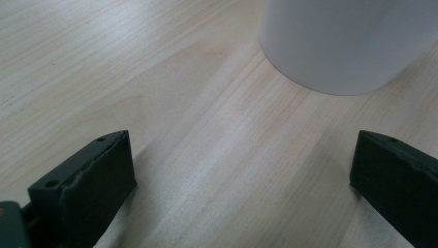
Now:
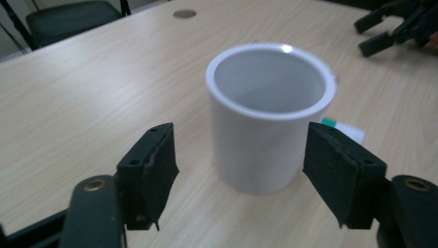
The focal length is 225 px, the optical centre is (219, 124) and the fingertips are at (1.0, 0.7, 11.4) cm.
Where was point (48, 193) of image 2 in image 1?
out of view
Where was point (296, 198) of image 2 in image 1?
[406, 103]
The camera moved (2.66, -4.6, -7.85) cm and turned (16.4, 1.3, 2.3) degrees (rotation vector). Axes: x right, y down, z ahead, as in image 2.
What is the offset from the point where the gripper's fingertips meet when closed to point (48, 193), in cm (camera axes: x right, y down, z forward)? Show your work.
Same point in image 1: out of view, so can't triangulate
Depth: about 19.9 cm
Right of the camera: about -15.3 cm
Down from the camera: about 6.2 cm
From the fingertips = (right, down, depth) - fingertips = (-15.3, 6.2, 19.9) - (1.0, 0.7, 11.4) = (-16.3, 5.5, 8.5) cm
Would closing now pinch that exact spot? no
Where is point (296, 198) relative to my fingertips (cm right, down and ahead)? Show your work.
Same point in image 1: (406, 103)
Lens distortion: small
With the camera's turn undone = (406, 103) rotated by (-16.4, -1.3, -2.3) degrees = (400, 160)
Disparity in x = 400 - 296 = 104 px
Pixels from centre = 400 - 219 = 181 px
Depth = (focal length * move right - pixels from centre * move ahead) / disparity = (225 * 2.66 - 181 * (-7.85)) / 104 = (598.5 - (-1420.85)) / 104 = 2019.35 / 104 = 19.4 cm
Right of the camera: about 6.8 cm
Down from the camera: about 6.5 cm
From the fingertips = (right, down, depth) - fingertips = (6.8, 6.5, 19.4) - (1.0, 0.7, 11.4) = (5.8, 5.8, 8.0) cm
Would closing now pinch that exact spot? no
